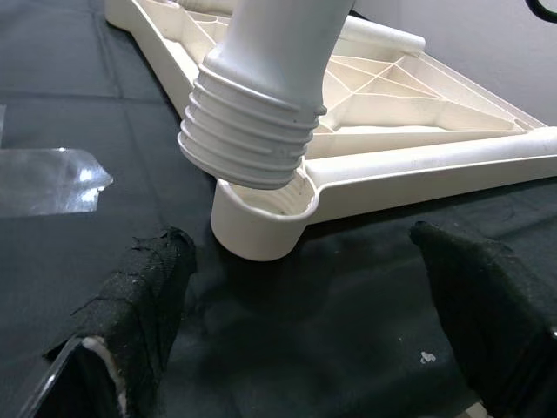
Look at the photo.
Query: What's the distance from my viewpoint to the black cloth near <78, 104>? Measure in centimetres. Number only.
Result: 24.3
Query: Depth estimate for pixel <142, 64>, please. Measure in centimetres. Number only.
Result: 31.5
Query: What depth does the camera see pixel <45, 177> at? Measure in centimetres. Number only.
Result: 18.5
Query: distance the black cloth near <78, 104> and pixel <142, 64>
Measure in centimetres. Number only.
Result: 9.3
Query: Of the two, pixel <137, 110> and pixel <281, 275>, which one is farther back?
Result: pixel <137, 110>
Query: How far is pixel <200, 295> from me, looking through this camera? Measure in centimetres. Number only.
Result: 16.1
